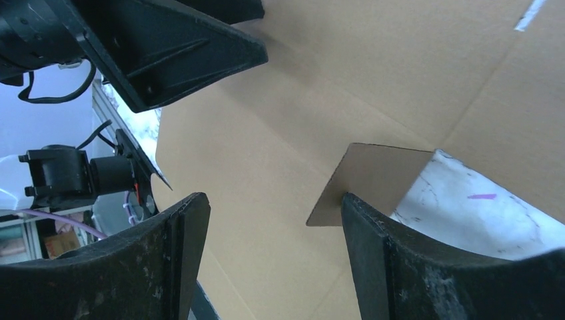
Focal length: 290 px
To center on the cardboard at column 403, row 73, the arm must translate right.
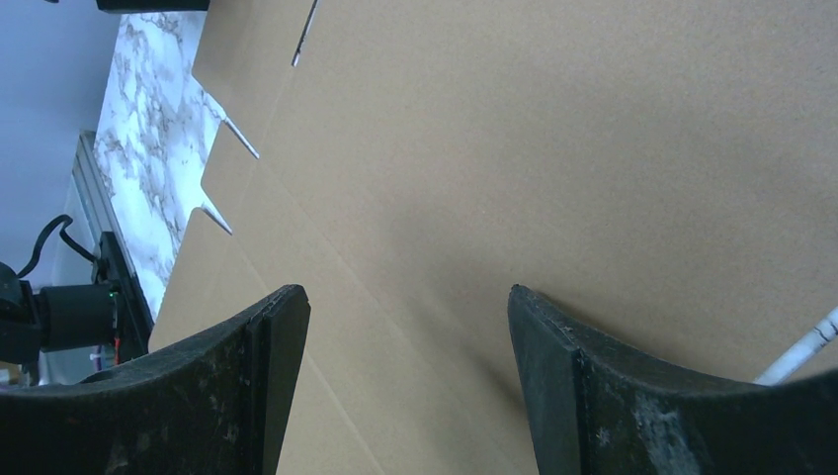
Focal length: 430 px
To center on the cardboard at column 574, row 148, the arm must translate right.
